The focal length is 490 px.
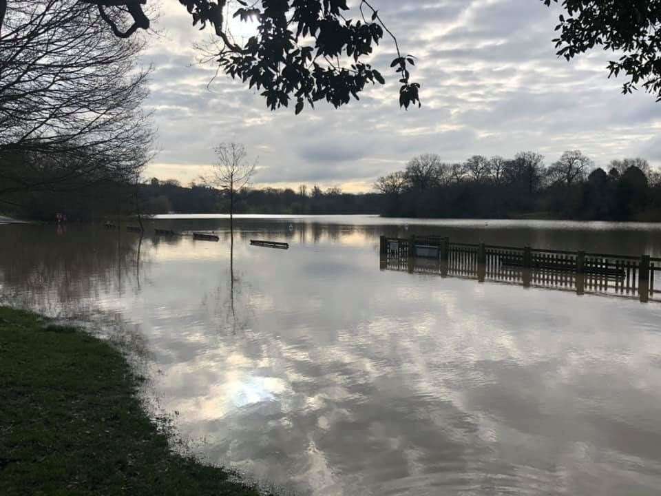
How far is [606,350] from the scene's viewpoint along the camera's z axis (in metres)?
9.47

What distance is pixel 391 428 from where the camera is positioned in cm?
612

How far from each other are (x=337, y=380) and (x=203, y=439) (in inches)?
103

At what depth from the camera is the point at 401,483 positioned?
4.93m

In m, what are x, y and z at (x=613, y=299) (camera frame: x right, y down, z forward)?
(9.00, 1.63, 15.47)

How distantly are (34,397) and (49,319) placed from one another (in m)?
6.22

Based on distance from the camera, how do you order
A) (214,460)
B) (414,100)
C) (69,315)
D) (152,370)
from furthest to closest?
(69,315), (152,370), (214,460), (414,100)

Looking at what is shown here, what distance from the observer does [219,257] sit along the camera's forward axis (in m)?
27.3

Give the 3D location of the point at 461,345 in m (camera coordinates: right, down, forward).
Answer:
(2.66, 1.97, 9.87)

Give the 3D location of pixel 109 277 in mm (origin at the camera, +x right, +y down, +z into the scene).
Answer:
(-8706, 1178, 19156)

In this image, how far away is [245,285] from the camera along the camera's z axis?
693 inches

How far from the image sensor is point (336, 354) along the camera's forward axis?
923 cm

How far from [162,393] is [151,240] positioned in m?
36.1

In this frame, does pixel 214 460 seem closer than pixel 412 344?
Yes

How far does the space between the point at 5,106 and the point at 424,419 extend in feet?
24.7

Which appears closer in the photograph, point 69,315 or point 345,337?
point 345,337

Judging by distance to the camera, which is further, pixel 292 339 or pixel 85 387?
pixel 292 339

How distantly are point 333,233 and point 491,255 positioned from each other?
102 ft

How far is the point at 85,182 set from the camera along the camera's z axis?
8.55 meters

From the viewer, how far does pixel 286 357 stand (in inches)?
356

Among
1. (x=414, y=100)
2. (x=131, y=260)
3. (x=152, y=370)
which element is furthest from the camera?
(x=131, y=260)

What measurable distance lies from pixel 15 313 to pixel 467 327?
10.6 meters

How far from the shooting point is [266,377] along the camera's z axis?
794 cm
